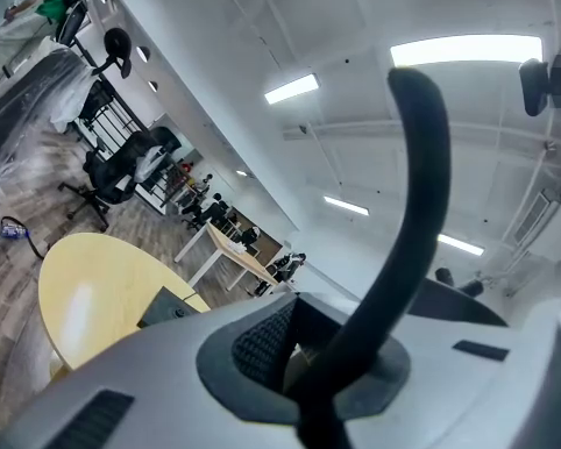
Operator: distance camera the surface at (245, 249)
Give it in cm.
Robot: Around 258 cm
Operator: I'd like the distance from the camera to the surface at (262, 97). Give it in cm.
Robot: Around 371 cm
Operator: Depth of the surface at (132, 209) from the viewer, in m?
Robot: Around 2.51 m
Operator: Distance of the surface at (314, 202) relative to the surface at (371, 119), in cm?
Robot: Around 373 cm
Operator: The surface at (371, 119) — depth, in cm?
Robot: Around 242 cm
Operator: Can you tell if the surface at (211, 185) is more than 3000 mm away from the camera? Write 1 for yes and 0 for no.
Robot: 1
